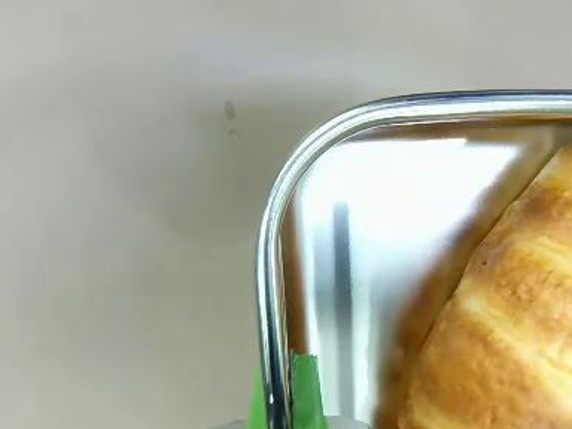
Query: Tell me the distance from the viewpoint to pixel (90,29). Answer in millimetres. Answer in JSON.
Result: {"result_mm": 285}
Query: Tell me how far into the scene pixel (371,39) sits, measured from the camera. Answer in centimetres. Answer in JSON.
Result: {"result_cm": 30.7}
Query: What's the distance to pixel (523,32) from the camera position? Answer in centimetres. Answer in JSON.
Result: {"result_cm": 31.8}
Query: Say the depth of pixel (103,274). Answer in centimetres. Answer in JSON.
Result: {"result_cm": 30.4}
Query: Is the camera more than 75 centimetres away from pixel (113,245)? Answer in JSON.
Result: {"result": false}
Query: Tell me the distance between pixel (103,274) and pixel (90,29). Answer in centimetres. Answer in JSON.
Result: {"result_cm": 14.4}
